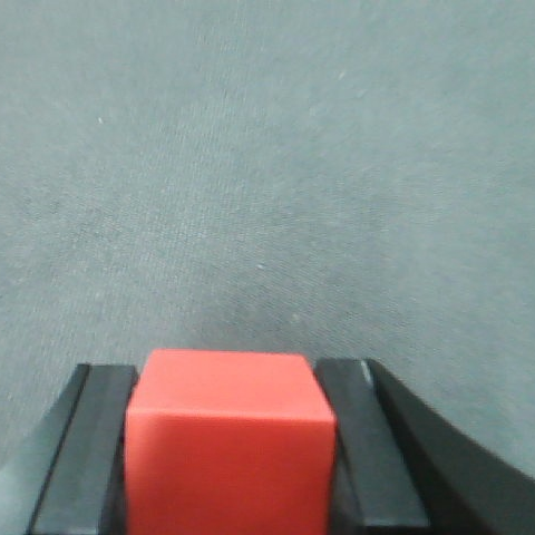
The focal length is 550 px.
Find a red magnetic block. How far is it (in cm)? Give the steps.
Position in the image: (231, 431)
Edge pixels: (125, 441), (334, 441)
Size in the image = 334 − 125 = 209 px
Real size ≈ 3.3 cm
Distance = focal length × real size / size in the image = 550 × 3.3 / 209 = 8.7 cm
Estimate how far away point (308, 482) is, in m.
0.09
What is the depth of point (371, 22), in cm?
36.3
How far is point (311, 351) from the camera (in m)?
0.27
